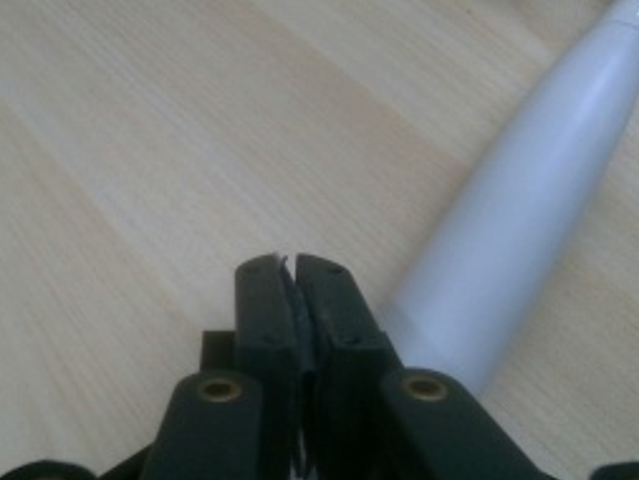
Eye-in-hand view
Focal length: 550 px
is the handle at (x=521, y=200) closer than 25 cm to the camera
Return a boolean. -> True
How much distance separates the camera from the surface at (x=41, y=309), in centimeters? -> 12.5
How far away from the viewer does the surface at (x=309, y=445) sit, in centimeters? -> 8.1
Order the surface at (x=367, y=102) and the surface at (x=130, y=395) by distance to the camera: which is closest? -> surface at (x=130, y=395)
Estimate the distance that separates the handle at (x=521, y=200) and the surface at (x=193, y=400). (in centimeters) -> 10.4
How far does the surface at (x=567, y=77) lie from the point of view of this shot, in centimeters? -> 16.9
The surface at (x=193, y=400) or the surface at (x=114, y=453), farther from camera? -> surface at (x=114, y=453)
